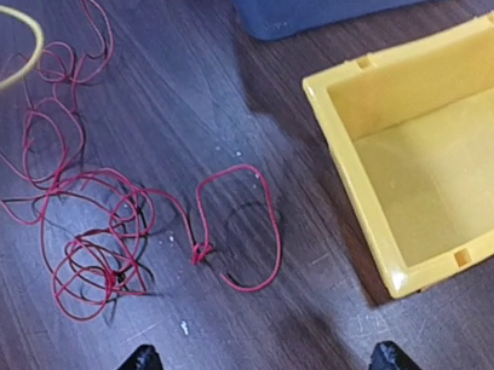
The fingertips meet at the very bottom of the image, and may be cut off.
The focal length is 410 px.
The left/right displacement of the yellow bin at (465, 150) relative to the tool tip is 137 mm right.
From the lens, the yellow bin is about 255 mm away.
